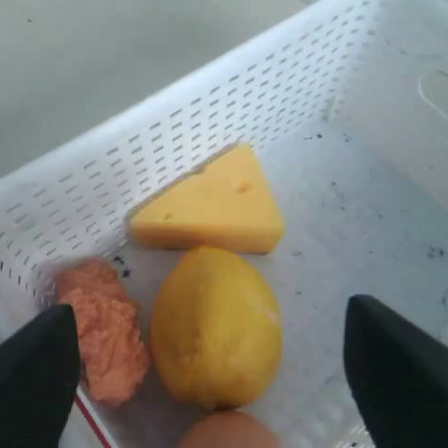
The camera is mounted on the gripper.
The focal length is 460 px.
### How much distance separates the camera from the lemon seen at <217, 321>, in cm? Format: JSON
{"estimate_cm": 16.7}

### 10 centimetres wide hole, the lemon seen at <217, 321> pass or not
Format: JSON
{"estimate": true}

